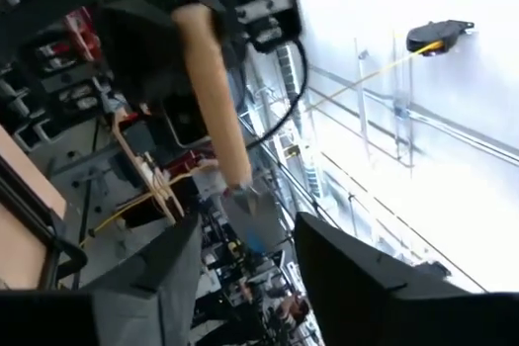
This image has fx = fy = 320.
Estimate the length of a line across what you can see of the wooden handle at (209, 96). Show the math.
Physical size ≈ 1.6 cm
Edges: (197, 100), (230, 91)
Apparent size = √((230 − 197)² + (100 − 91)²) = 34 px
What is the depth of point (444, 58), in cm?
249.0
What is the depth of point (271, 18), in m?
0.229
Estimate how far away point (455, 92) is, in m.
2.534
